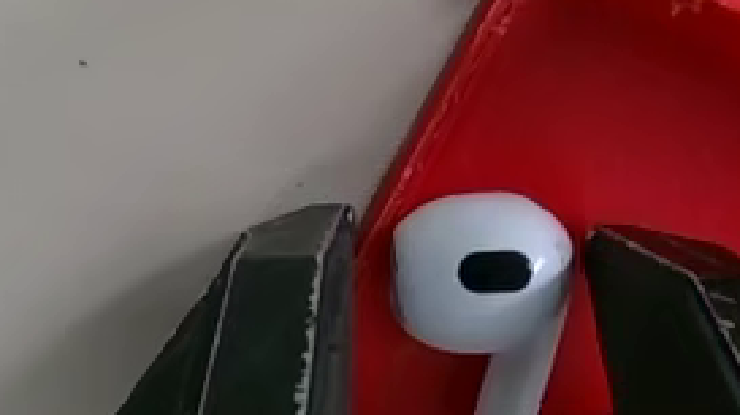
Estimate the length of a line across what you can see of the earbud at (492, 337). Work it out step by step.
Real size ≈ 1.4 cm
Endpoints: (416, 337), (559, 337)
Size in the image = 559 − 416 = 143 px
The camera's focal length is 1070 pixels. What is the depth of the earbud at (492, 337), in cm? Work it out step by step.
Depth = focal length × real size ÷ size in the image = 1070 × 1.4 ÷ 143 = 10.5 cm
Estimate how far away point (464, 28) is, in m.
0.107
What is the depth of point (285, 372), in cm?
6.9
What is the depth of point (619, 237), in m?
0.092
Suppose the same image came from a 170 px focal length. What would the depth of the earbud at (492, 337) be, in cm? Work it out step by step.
Depth = focal length × real size ÷ size in the image = 170 × 1.4 ÷ 143 = 1.7 cm
